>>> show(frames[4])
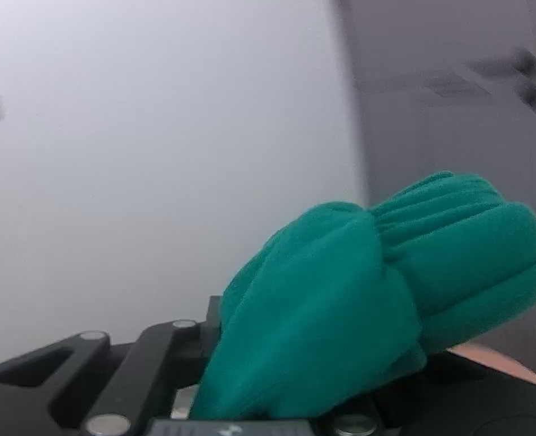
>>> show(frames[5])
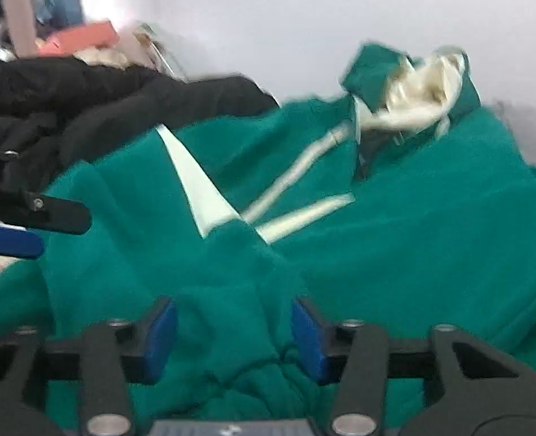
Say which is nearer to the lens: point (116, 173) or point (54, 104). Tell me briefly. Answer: Point (116, 173), by the look of it.
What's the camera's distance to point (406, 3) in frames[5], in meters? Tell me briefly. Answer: 1.34 meters, roughly.
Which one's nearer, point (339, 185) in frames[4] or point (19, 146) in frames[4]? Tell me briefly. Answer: Point (19, 146) in frames[4] is closer.
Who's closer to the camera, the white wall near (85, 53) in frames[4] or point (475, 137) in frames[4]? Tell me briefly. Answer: That's point (475, 137) in frames[4].
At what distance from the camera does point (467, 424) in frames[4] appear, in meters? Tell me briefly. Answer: Somewhere near 0.06 meters.
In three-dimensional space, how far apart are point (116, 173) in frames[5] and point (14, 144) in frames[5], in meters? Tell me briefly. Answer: I'd say 0.25 meters.
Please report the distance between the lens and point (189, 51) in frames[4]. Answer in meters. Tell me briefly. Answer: Somewhere near 1.28 meters.
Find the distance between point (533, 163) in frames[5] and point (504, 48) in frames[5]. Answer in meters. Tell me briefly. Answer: Close to 1.15 meters.
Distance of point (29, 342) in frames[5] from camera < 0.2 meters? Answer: Yep
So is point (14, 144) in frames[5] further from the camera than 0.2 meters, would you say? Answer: Yep
